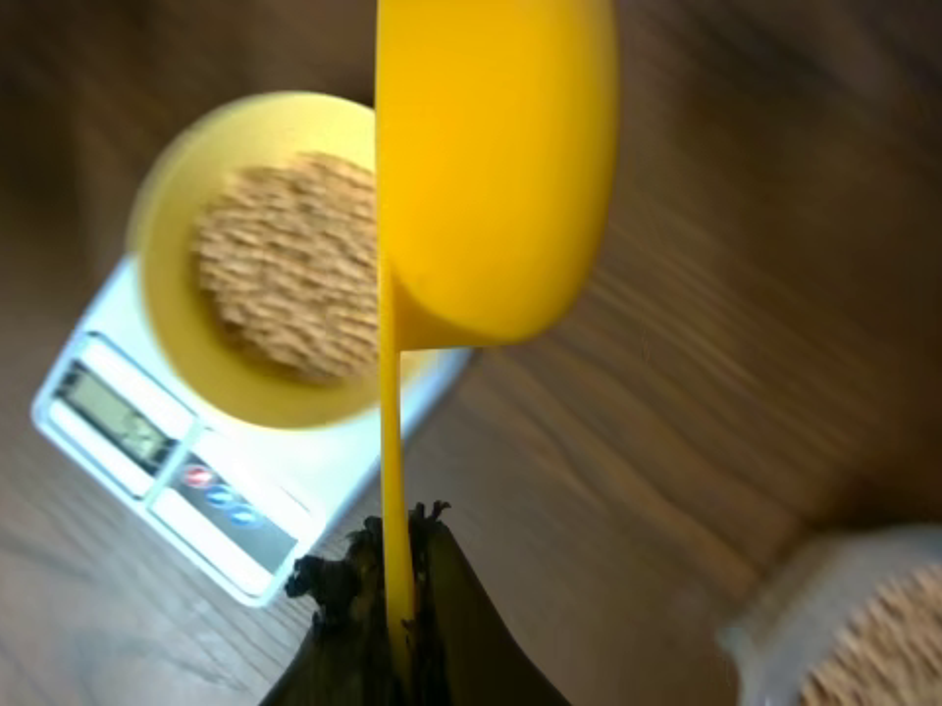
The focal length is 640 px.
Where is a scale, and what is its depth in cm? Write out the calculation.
Location: (238, 489)
Endpoints: (67, 344), (333, 521)
Size in pixels = √((333 − 67)² + (521 − 344)²) = 320 px
Real size ≈ 15.4 cm
Distance from the camera = focal length × real size / size in pixels = 640 × 15.4 / 320 = 30.8 cm
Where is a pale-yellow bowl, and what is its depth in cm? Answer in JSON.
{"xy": [273, 126], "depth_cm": 23.4}
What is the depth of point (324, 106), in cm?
22.4
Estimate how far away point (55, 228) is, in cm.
32.7
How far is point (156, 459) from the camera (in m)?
0.30
